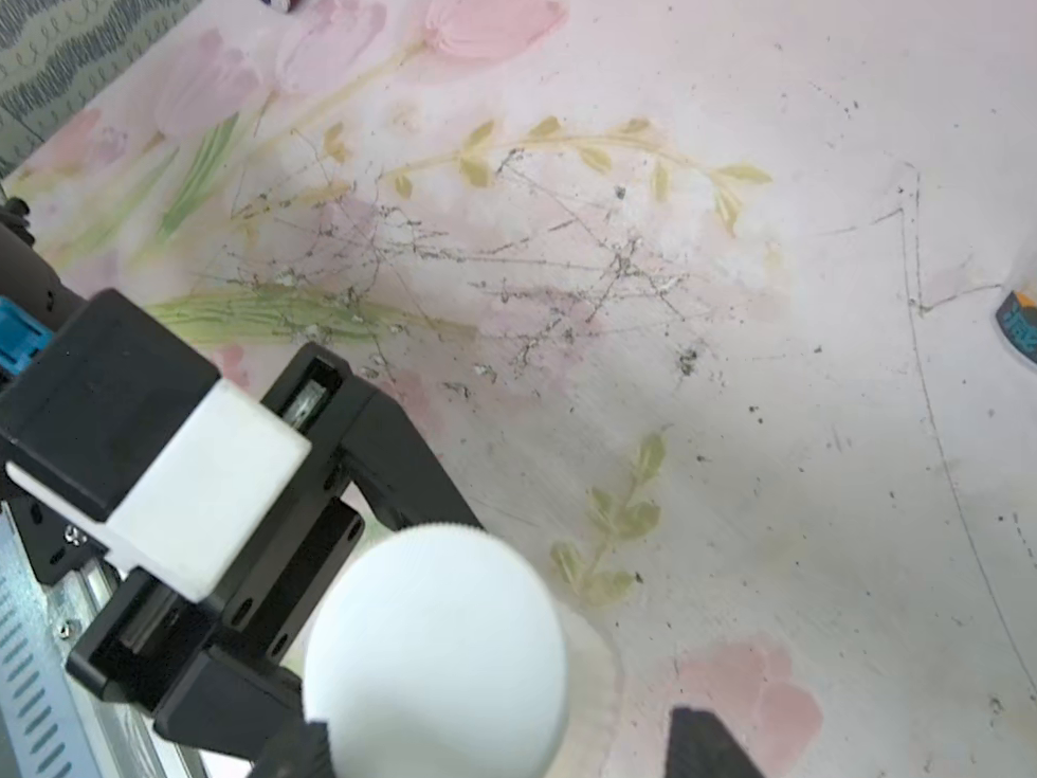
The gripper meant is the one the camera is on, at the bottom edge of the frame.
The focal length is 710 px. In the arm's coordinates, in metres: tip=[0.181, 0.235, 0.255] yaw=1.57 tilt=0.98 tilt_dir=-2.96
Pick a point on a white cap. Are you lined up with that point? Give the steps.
White cap: pixel (437, 679)
Going straight down, the gripper lands at: (497, 753)
Gap right in the picture ≈ -0.006 m
Gap up in the picture ≈ 0.008 m
Picture right, in the arm's axes = (cos(yaw), sin(yaw)) = (cos(1.57), sin(1.57)) = (0.001, 1.000)
Picture up, in the arm's axes = (-sin(yaw), cos(yaw)) = (-1.000, 0.001)
Move = gap right · picture right + gap up · picture up = -0.006 · (0.001, 1.000) + 0.008 · (-1.000, 0.001) = (-0.008, -0.006) m
Goal = tip + move = (0.181, 0.235) + (-0.008, -0.006) = (0.173, 0.229) m
Length of the move = √((-0.008)² + (-0.006)²) = 0.010 m
Lined up (within 0.02 m)? 0.010 < 0.02, so yes
